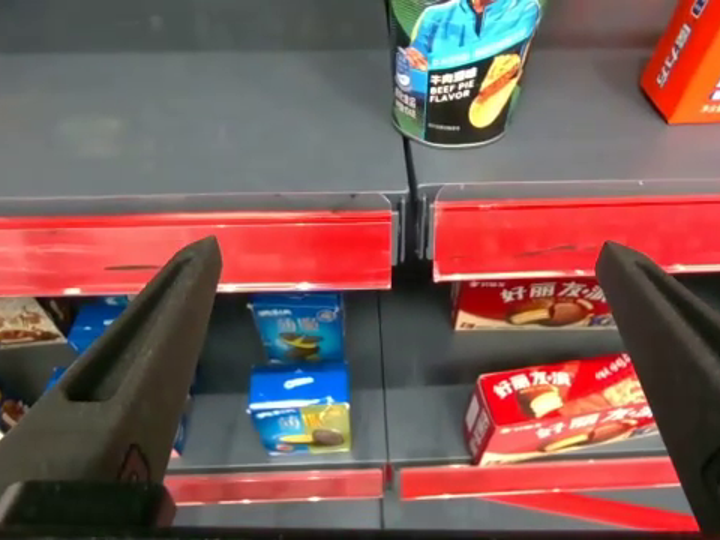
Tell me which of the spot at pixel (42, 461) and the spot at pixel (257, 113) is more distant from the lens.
That would be the spot at pixel (257, 113).

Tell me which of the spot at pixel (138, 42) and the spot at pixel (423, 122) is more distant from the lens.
That would be the spot at pixel (138, 42).

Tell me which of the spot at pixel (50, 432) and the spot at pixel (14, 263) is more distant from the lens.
That would be the spot at pixel (14, 263).

